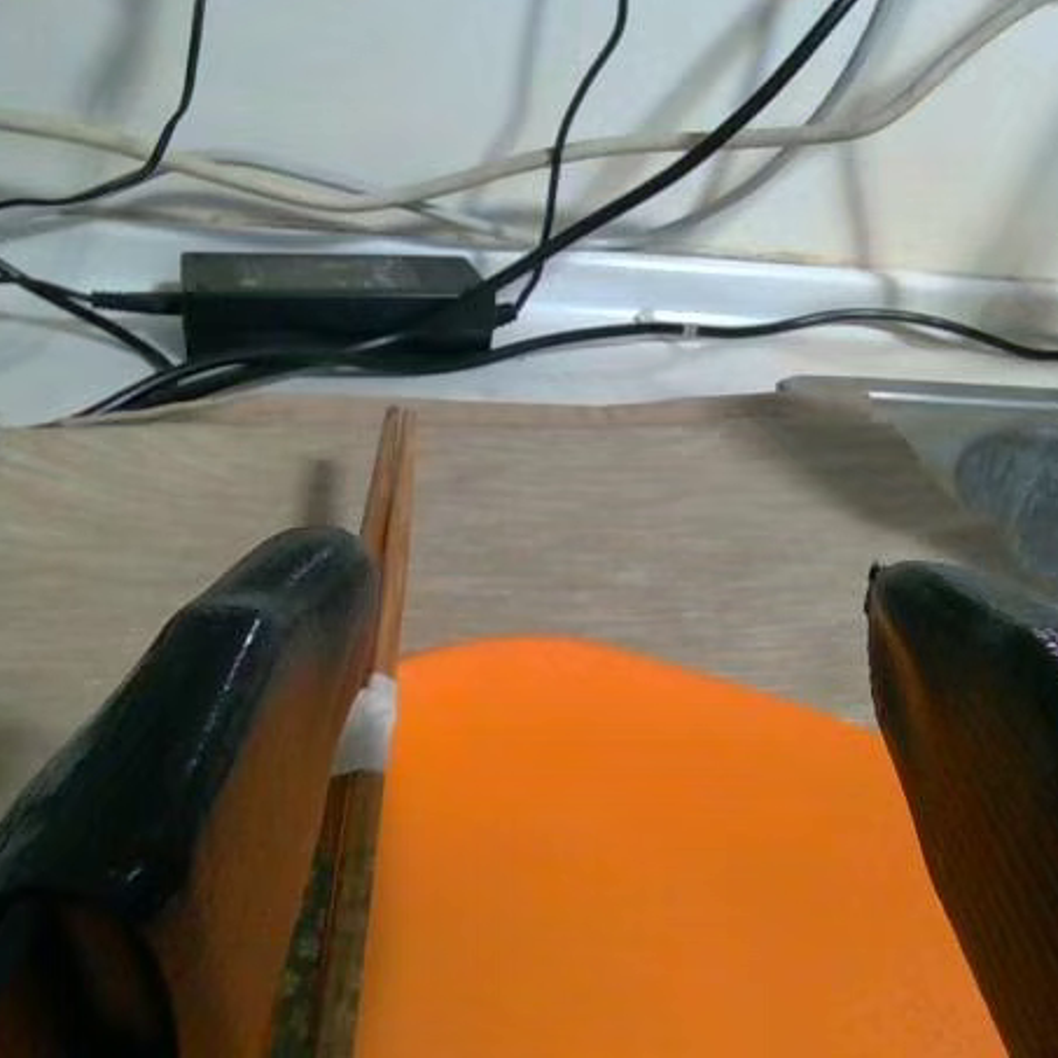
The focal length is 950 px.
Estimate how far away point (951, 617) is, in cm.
8.4
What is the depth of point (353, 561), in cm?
9.6
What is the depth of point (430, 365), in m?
0.42
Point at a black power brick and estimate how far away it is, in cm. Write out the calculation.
Location: (311, 300)
Endpoints: (101, 305), (500, 305)
Apparent size = 500 − 101 = 399 px
True size ≈ 17.2 cm
Depth = focal length × true size / apparent size = 950 × 17.2 / 399 = 41.0 cm
